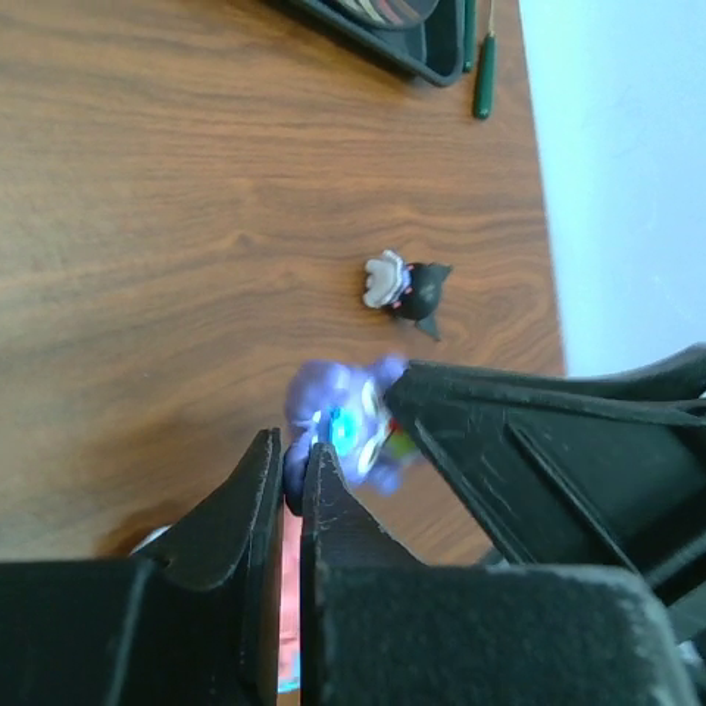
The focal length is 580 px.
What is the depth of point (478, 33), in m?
0.485
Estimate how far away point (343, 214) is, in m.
0.343
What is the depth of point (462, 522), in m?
0.427
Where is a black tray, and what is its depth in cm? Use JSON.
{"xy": [440, 33], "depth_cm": 41.3}
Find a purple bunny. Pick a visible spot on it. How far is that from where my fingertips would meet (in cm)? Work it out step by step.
Where the fingertips would meet: pixel (298, 452), depth: about 14.8 cm
Purple bunny: pixel (336, 405), depth: about 16.7 cm
Forward = object depth - fingertip depth = 16.7 - 14.8 = 1.9 cm
Right of the fingertips: about 1.0 cm
Down from the fingertips: about -1.1 cm
Distance = sqrt(forward^2 + right^2 + down^2) = sqrt(1.9^2 + 1.0^2 + (-1.1)^2) = 2.4 cm
